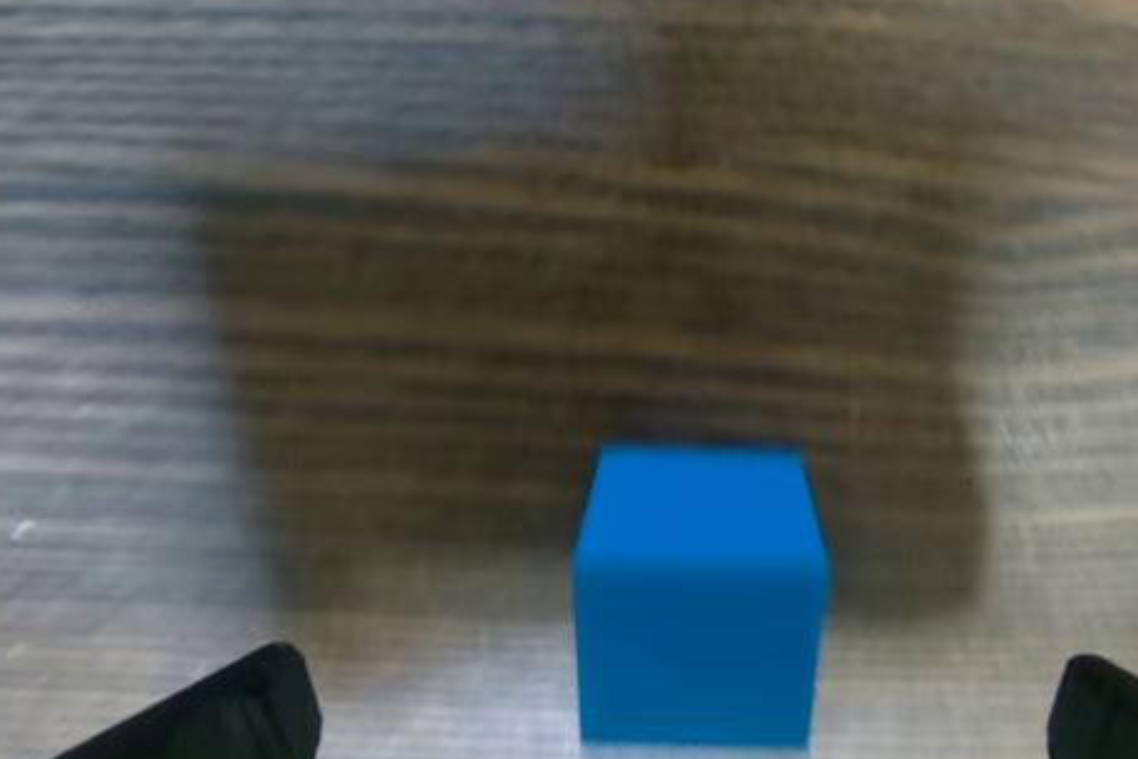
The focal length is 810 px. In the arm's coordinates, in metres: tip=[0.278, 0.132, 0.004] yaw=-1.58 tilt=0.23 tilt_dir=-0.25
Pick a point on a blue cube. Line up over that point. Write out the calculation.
Blue cube: at (700, 589)
Where the gripper would land: (686, 688)
Gap right in the picture ≈ 0.002 m
Gap up in the picture ≈ 0.020 m
Picture right, in the arm's axes = (cos(yaw), sin(yaw)) = (cos(-1.58), sin(-1.58)) = (-0.009, -1.000)
Picture up, in the arm's axes = (-sin(yaw), cos(yaw)) = (1.000, -0.009)
Move = gap right × picture right + gap up × picture up = 0.002 × (-0.009, -1.000) + 0.020 × (1.000, -0.009) = (0.020, -0.002) m
New position = tip + move = (0.278, 0.132) + (0.020, -0.002) = (0.298, 0.130) m
Length of the move = √(0.020² + (-0.002)²) = 0.02010 m
Lined up before moving (within 0.02 m)? 0.02010 ≥ 0.02, so no
